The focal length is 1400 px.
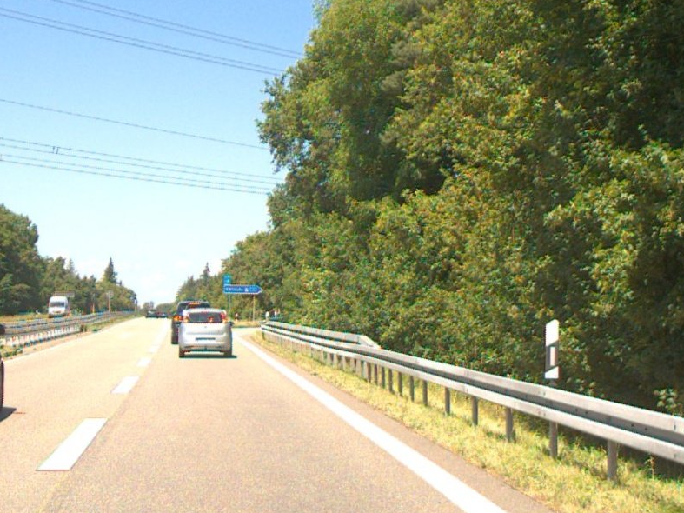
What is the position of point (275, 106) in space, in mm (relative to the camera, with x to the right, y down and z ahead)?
(-3150, -6741, 66455)

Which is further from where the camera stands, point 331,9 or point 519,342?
point 331,9

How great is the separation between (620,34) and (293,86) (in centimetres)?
4764

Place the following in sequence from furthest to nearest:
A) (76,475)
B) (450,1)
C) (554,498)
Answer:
(450,1) → (76,475) → (554,498)

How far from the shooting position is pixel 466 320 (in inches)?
1215

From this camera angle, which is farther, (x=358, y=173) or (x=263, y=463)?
(x=358, y=173)

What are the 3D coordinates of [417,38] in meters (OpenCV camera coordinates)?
(2.26, -6.30, 43.24)

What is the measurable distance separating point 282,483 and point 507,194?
12454 mm

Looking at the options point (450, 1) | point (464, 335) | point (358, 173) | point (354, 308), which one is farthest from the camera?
point (358, 173)

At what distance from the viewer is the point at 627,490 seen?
12.1 meters

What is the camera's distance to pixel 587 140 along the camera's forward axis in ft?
51.7

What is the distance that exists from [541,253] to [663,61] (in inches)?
172

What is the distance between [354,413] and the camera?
73.1 ft

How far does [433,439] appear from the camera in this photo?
686 inches

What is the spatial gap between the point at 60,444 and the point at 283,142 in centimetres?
4471

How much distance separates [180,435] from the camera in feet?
58.4

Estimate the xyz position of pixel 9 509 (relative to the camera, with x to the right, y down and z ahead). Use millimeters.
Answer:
(-2609, 1888, 10796)

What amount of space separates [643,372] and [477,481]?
1975 mm

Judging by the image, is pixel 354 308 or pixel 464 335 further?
pixel 354 308

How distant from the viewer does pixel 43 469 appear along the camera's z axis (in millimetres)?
13613

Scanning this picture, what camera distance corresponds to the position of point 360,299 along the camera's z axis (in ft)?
149

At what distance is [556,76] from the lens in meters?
15.7

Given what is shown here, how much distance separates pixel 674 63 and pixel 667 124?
2.71 ft
